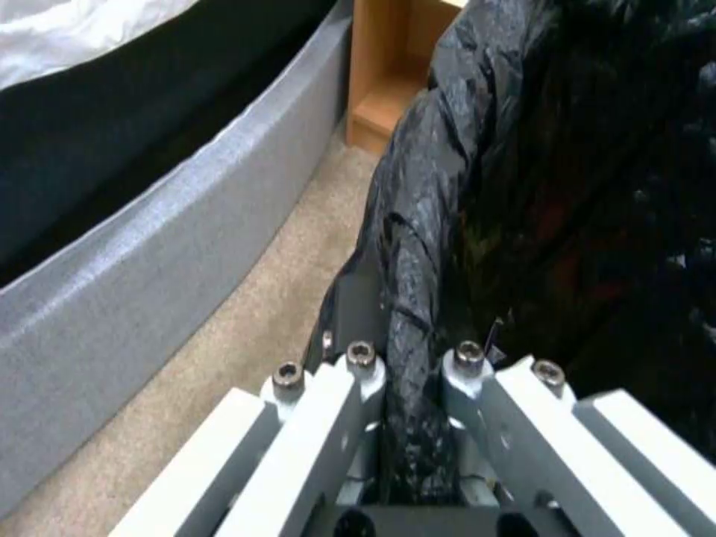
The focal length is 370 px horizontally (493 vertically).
1. Please determine how far apart the point at (x=600, y=105) and the point at (x=77, y=494) are. I need it in millimeters. Number only.
585
2. Depth reading at the point at (x=552, y=107)? I need it in millimeters. Number only.
184
3. Checking: how far is the point at (x=600, y=105) from my camera right now? I need it in millimeters. Number only.
180
4. So is the point at (x=303, y=303) further from the camera than 1000 millimeters, would you say? Write 1 for yes and 0 for no.
0
5. The point at (x=374, y=124) is how far from the camera? I need it in millimeters. Number only.
782
6. Range to the point at (x=107, y=127)? I need it in millimeters. Number only.
380
7. What's the distance to the point at (x=184, y=186) from the camera position? I need it in millimeters. Number only.
459
8. Taking depth into account, what's the distance between the point at (x=107, y=127) and the point at (x=552, y=107)? I need it in millimeters. Number only.
418
